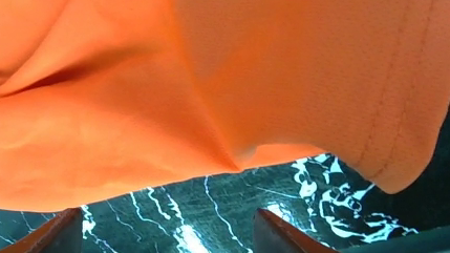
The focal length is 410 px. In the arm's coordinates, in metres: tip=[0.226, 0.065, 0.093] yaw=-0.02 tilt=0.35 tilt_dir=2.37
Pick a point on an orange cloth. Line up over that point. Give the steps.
Orange cloth: pixel (37, 60)
Going straight down, the gripper lands at: (191, 155)
Error right in the image: about -0.083 m
Error up in the image: about 0.027 m
Image right, in the arm's axes = (cos(yaw), sin(yaw)) = (cos(-0.02), sin(-0.02)) = (1.000, -0.020)
Image up, in the arm's axes = (-sin(yaw), cos(yaw)) = (0.020, 1.000)
Move = error right * image right + error up * image up = -0.083 * (1.000, -0.020) + 0.027 * (0.020, 1.000) = (-0.082, 0.029) m
Goal = tip + move = (0.226, 0.065) + (-0.082, 0.029) = (0.144, 0.094) m
Length of the move = sqrt((-0.082)^2 + 0.029^2) = 0.087 m
Lined up already (within 0.02 m)? 0.087 >= 0.02, so no
